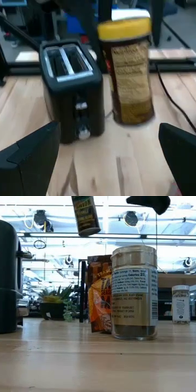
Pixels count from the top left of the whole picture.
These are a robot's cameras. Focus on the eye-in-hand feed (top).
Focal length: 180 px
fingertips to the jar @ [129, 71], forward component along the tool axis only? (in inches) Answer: 2.6
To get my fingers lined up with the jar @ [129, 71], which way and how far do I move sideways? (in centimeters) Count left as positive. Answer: -2.1
